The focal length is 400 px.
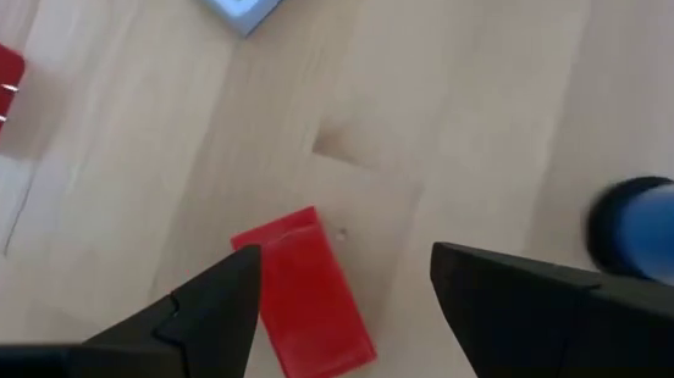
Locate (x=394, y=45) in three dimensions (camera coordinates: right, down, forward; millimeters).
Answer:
(25, -62, 173)

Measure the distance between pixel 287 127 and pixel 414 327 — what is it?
3.83 inches

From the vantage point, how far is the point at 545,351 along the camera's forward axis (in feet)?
0.214

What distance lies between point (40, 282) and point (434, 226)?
168 mm

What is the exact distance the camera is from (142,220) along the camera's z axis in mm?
164

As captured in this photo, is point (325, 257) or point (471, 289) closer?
point (471, 289)

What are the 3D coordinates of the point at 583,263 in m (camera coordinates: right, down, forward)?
(0.098, 0.030, 0.163)

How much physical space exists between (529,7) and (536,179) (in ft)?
0.244

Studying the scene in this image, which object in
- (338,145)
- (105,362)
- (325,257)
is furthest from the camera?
(338,145)

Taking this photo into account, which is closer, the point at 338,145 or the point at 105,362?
the point at 105,362

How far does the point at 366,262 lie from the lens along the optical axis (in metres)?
0.163

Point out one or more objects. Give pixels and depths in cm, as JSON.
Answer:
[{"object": "red block", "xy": [307, 296], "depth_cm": 14.3}]

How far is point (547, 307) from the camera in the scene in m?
0.066

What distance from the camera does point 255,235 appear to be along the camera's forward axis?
14.9 centimetres

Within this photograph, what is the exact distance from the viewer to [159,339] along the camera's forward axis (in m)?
0.056

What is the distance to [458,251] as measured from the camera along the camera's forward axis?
94 millimetres

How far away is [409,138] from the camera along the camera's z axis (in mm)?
169

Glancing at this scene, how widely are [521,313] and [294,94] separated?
0.128m
